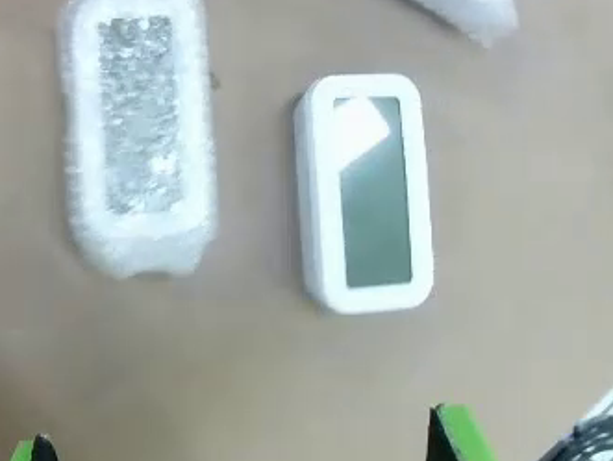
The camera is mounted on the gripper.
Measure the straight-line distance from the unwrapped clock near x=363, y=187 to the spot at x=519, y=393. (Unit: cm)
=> 20.2 centimeters
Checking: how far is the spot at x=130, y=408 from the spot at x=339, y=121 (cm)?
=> 21.5 centimeters
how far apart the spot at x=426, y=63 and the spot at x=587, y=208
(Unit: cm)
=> 16.4 centimeters
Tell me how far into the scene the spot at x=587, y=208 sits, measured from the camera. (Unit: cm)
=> 47.6 centimeters
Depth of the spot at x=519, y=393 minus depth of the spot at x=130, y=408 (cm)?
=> 6.7 centimeters
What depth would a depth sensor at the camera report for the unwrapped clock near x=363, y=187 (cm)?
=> 38.5 centimeters
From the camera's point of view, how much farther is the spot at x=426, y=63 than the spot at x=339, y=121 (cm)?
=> 6.3 centimeters
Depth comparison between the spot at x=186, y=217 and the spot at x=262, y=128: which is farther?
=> the spot at x=262, y=128
